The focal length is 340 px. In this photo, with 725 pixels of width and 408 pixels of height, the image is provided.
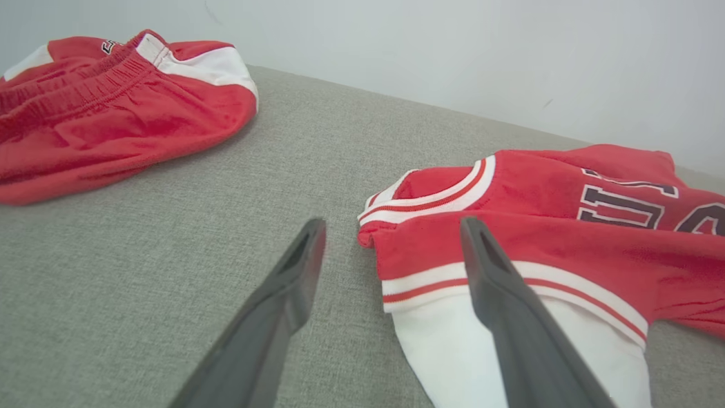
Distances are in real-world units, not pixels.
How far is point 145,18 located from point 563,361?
2.444 feet

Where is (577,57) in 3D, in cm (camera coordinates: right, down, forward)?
(35.3, -24.2, 52.0)

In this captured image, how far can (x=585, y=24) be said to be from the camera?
0.49 metres

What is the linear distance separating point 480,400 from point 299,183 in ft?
0.56

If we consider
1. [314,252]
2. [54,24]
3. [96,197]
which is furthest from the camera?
[54,24]

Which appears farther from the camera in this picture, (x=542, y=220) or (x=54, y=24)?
(x=54, y=24)

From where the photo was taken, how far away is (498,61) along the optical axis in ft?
1.78

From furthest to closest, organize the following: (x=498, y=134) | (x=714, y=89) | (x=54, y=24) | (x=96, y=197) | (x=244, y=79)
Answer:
(x=54, y=24) > (x=714, y=89) > (x=498, y=134) > (x=244, y=79) > (x=96, y=197)

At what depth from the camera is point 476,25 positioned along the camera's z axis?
0.52m

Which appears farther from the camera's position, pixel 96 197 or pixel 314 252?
pixel 96 197

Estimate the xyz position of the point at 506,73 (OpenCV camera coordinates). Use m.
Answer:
(0.243, -0.222, 0.550)

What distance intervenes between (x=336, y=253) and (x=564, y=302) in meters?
0.13

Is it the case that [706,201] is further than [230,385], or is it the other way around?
[706,201]

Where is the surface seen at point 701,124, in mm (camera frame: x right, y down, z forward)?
(615, -147, 539)

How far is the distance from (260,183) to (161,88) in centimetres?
10.6

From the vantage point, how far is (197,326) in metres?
0.16

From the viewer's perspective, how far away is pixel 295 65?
0.59 m

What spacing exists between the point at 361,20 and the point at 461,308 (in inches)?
20.23

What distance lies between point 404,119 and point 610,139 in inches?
18.69

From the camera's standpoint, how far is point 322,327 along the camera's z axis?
0.536 feet

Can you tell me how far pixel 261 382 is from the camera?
0.07 meters

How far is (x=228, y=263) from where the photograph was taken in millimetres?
184

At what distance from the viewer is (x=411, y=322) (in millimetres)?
166
